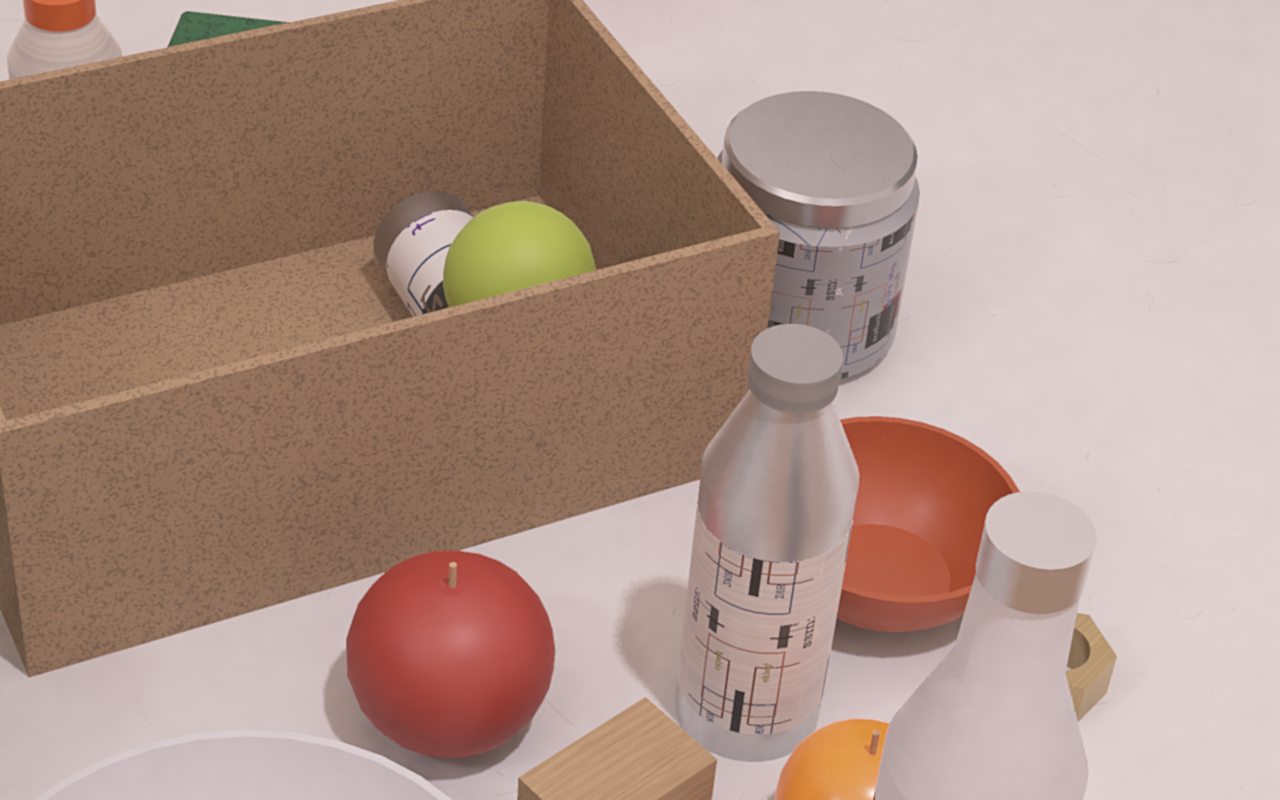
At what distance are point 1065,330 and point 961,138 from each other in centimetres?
14.7

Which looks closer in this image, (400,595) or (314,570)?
(400,595)

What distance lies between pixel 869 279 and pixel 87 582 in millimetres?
341

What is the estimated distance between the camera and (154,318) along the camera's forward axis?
1071mm

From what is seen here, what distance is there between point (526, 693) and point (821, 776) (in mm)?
108

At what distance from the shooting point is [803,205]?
3.306ft

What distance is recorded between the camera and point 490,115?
111.1 centimetres

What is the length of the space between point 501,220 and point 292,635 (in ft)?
0.583

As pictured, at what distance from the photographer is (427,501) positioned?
956 mm

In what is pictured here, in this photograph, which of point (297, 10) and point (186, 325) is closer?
point (186, 325)

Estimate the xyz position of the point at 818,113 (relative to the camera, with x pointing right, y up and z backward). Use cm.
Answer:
(7.5, 12.0, -105.1)

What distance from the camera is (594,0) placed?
4.225 ft

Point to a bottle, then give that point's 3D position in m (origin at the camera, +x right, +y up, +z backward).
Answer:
(768,554), at (0.043, -0.052, -0.842)

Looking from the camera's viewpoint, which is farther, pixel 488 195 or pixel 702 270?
pixel 488 195

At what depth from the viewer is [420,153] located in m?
1.107

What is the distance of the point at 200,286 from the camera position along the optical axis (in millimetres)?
1089

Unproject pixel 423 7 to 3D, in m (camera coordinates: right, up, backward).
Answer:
(-0.091, 0.165, -1.057)

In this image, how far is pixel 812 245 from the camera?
1.016 meters
